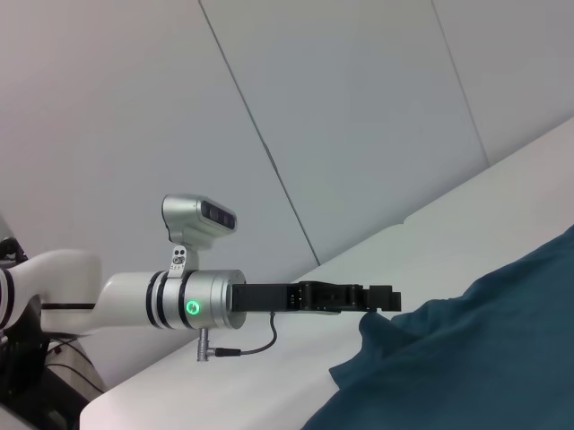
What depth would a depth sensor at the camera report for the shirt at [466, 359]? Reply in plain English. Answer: The z-distance from the camera to the shirt at [466, 359] is 19.9 in.
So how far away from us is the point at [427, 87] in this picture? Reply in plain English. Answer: The point at [427, 87] lies at roughly 38.0 in from the camera.
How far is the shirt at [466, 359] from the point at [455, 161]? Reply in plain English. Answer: Going straight from the shirt at [466, 359] to the point at [455, 161] covers 22.6 in.
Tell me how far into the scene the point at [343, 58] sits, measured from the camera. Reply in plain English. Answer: From the lens, the point at [343, 58] is about 35.6 in away.
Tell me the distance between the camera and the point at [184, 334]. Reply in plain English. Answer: The point at [184, 334] has a depth from the camera of 35.2 in.
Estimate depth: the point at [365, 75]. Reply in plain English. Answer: Seen from the camera, the point at [365, 75] lies at a depth of 36.3 in.
